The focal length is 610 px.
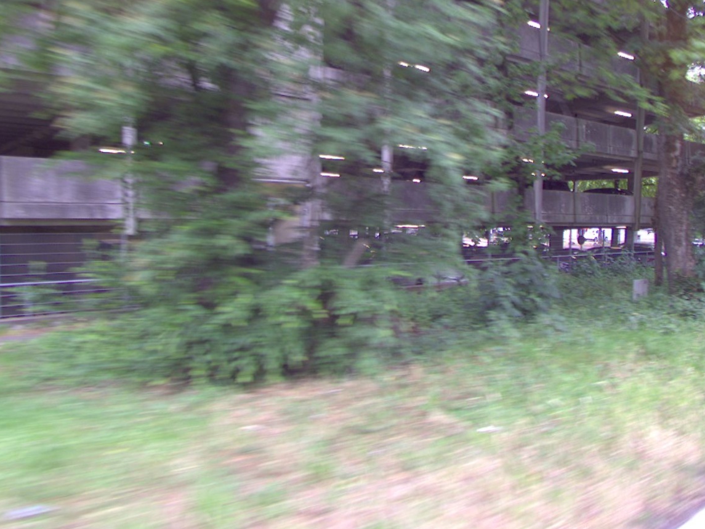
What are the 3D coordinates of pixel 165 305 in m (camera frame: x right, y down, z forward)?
(-1.87, 0.39, 6.15)

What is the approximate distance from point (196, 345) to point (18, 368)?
368 cm

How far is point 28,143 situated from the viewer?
2281cm

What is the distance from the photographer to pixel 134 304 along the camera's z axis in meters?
6.91

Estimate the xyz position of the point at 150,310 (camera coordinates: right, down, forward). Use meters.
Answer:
(-1.92, 0.42, 5.85)

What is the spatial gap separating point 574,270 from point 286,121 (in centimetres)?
2110

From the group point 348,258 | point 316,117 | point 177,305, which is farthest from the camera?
point 348,258

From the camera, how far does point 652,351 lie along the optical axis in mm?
7345

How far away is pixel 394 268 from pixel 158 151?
100 inches

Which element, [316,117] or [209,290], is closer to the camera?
[316,117]

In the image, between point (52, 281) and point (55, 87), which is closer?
point (55, 87)

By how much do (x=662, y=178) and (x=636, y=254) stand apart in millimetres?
13902

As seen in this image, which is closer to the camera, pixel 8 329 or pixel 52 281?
pixel 52 281

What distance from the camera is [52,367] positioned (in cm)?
856

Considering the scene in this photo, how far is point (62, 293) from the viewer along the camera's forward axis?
653cm

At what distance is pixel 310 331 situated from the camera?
6.41m

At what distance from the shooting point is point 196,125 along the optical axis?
6126 millimetres

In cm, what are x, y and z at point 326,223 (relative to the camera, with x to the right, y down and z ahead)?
(-28, -43, 676)

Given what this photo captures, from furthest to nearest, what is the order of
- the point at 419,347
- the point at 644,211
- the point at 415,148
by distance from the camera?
the point at 644,211 → the point at 419,347 → the point at 415,148

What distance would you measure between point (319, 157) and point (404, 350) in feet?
14.7

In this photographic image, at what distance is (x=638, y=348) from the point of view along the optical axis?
7.58 meters

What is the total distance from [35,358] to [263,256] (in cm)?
488

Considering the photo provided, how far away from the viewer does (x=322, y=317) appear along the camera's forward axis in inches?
257
